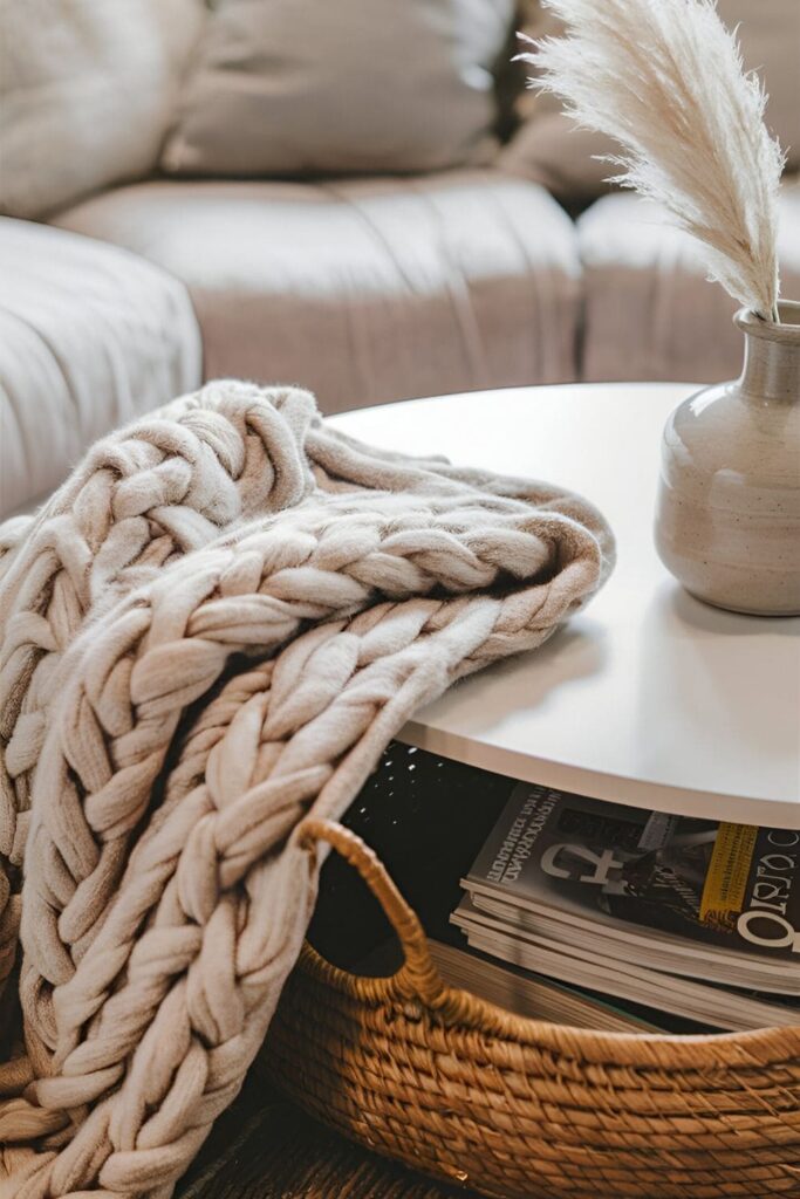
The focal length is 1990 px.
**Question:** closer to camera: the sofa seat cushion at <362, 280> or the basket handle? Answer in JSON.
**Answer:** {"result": "basket handle"}

